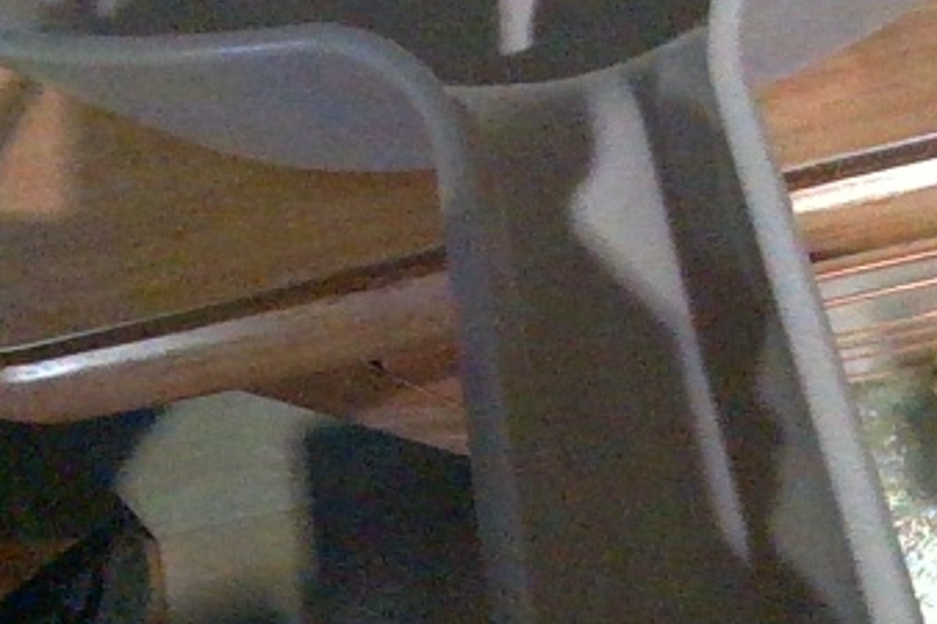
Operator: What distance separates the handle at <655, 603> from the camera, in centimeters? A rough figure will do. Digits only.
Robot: 9
